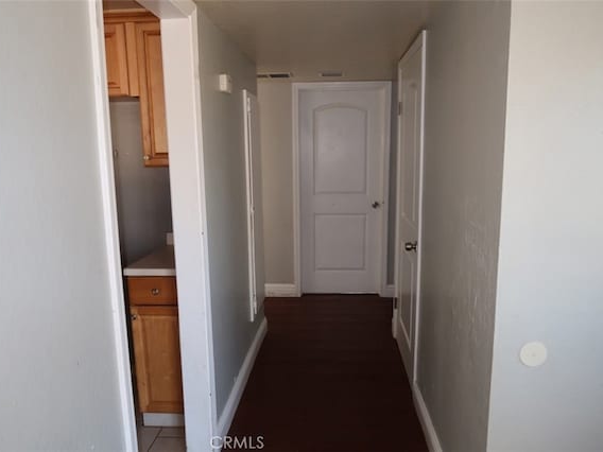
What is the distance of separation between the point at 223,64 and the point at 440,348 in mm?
1844

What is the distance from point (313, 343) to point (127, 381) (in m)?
2.35

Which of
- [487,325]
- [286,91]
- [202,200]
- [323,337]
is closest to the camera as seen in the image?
[487,325]

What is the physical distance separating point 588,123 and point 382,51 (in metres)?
1.96

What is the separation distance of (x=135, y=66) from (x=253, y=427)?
2.00 m

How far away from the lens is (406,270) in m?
2.97

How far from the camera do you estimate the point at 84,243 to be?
1.05 m

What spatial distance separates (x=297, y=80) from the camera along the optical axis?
4122 millimetres

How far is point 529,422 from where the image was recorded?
132cm

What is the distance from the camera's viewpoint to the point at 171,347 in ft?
7.69

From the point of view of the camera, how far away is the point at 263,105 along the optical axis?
4.29 meters

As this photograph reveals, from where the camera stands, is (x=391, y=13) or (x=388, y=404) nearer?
(x=391, y=13)

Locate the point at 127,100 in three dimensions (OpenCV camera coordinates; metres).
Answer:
(-1.09, -0.79, 2.74)

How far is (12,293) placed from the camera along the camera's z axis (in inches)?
32.0

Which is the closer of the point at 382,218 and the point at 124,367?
the point at 124,367

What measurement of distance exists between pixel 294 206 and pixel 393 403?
229 centimetres

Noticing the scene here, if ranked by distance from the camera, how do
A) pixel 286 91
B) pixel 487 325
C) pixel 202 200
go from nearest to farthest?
pixel 487 325, pixel 202 200, pixel 286 91

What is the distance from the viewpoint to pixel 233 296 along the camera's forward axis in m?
2.55

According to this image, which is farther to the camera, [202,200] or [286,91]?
[286,91]

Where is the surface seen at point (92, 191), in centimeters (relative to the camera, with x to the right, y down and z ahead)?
(-51, -9, 108)

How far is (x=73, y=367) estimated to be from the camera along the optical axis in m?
1.00

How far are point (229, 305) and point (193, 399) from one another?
1.83 feet

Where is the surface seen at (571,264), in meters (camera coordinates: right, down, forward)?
(0.77, 0.11, 1.23)
